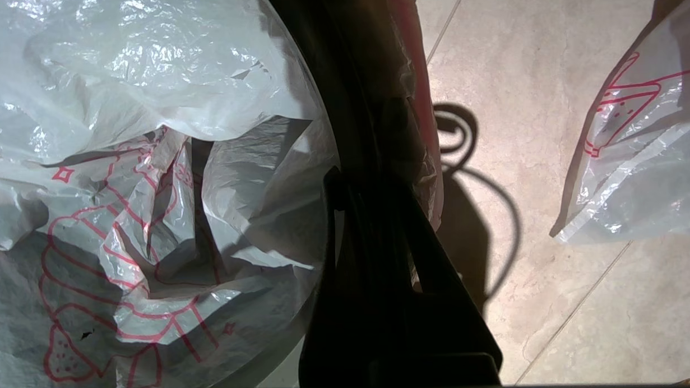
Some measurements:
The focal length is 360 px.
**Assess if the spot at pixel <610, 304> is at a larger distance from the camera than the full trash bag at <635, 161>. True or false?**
True.

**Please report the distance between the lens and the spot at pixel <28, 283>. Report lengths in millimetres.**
189 mm.

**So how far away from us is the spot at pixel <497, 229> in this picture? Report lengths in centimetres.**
41.6 cm.

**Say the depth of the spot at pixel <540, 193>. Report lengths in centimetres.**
40.0 cm.

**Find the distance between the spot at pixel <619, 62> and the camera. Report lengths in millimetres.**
356 mm.

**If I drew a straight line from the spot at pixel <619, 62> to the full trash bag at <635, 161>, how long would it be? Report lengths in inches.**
4.0 in.

